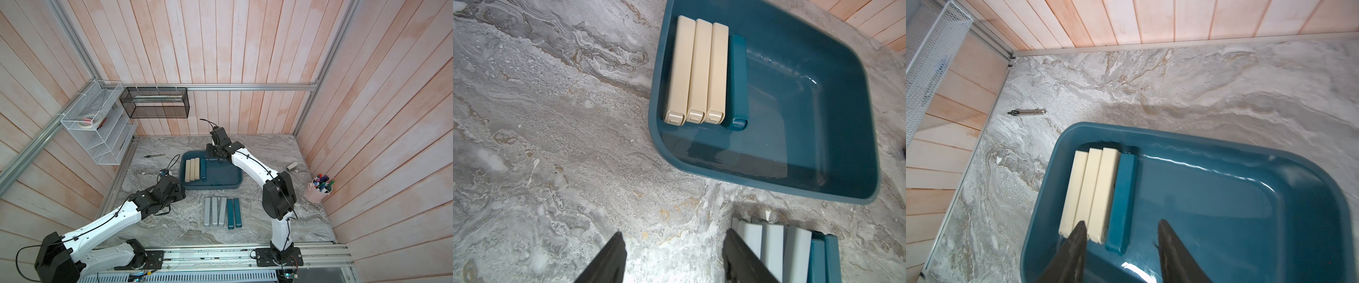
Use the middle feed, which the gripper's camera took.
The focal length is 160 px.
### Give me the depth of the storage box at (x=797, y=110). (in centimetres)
Close to 30.5 cm.

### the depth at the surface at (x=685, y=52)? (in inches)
The camera is 8.6 in from the surface at (x=685, y=52).

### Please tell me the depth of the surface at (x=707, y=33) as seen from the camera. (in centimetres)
Looks like 23.4 cm.

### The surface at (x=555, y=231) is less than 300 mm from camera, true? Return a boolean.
True

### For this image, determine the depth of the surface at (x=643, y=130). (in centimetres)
That's 21.9 cm.

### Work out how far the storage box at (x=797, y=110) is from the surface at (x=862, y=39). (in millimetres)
I get 353 mm.

